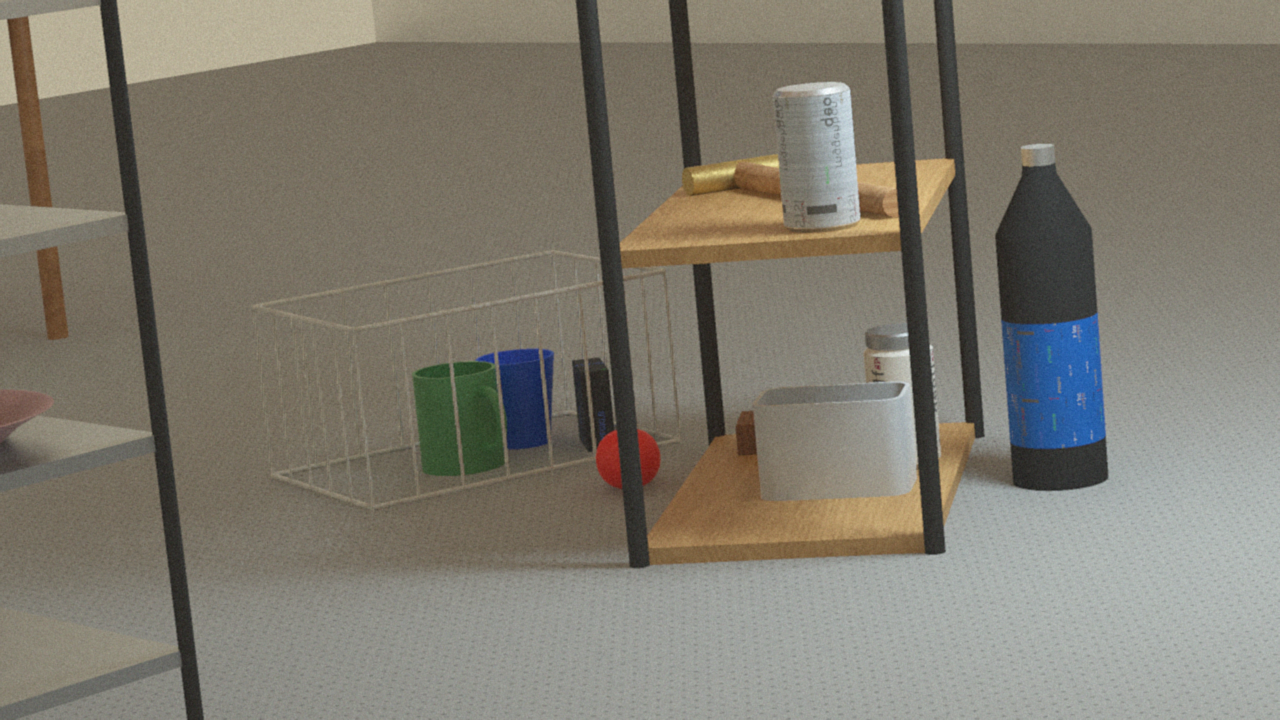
The picture puts the bottle near (x=1050, y=333) at a depth of 299 cm.
The picture puts the can near (x=816, y=157) at a depth of 282 cm.
Along the camera's viewing axis, the cup near (x=524, y=395) is 340 cm out.
In this image, the depth of the point at (x=890, y=224) is roughly 285 cm.
From where the picture was taken, the point at (x=191, y=116) is about 706 cm away.
